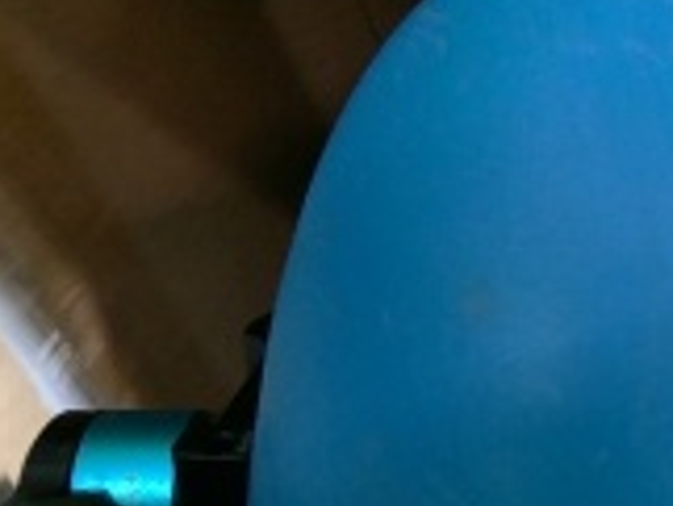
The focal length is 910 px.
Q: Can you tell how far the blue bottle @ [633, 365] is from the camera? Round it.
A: That's 6 cm.
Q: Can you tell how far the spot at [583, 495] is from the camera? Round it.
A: That's 6 cm.
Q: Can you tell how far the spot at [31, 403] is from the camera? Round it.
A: That's 30 cm.
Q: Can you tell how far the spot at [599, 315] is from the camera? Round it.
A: That's 6 cm.
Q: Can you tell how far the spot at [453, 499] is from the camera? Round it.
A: That's 6 cm.
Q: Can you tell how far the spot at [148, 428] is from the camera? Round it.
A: That's 9 cm.
